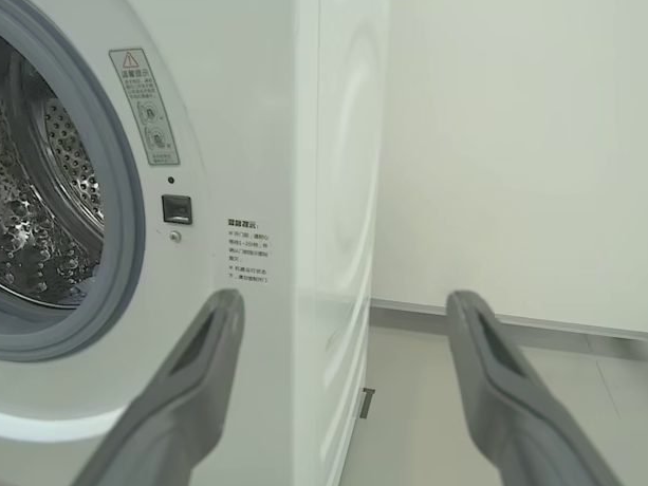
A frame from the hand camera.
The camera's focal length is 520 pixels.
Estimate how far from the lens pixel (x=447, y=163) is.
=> 39.6 in
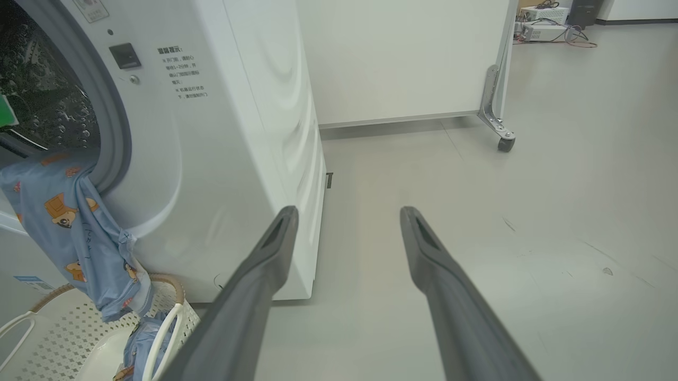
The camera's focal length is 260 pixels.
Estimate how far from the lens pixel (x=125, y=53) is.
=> 9.5 in
